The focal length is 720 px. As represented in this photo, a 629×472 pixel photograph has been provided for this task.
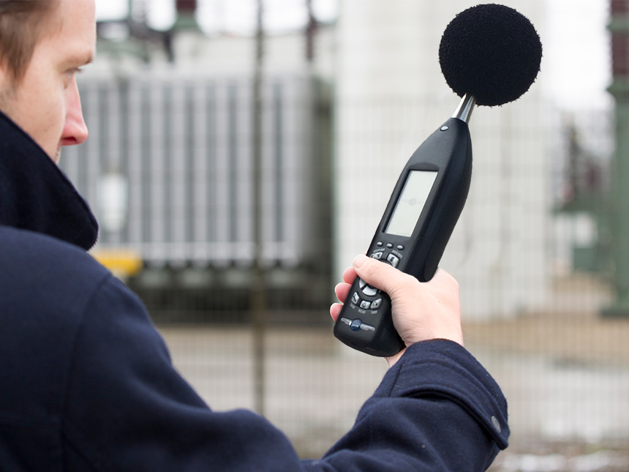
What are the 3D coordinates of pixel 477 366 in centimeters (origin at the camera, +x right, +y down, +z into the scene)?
(19, 15, 86)

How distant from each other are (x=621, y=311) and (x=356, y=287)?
437 cm

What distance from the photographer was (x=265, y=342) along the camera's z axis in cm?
469

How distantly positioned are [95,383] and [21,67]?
1.18ft

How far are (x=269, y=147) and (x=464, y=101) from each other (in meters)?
8.78

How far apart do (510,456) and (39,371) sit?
4.03m

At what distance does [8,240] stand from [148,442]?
0.23 meters

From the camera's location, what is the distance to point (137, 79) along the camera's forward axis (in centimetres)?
973

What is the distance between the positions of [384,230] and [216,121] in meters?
9.16

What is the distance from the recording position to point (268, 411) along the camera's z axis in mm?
4839

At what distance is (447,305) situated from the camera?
0.92 metres

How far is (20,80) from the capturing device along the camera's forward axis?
30.4 inches

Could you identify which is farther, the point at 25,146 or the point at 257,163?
the point at 257,163

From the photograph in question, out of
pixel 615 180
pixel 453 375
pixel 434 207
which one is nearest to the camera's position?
pixel 453 375

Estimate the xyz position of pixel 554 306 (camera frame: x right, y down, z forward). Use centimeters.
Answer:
(159, 47, 483)

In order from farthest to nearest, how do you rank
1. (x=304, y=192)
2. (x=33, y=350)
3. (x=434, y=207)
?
(x=304, y=192)
(x=434, y=207)
(x=33, y=350)

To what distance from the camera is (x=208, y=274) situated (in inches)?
382

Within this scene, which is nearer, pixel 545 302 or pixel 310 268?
pixel 545 302

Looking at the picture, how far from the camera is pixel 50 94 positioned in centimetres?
80

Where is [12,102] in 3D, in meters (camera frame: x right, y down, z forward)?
(-0.33, -0.14, 0.77)

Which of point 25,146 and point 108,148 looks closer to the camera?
point 25,146

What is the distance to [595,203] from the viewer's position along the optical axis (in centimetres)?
532

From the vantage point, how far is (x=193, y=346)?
501cm
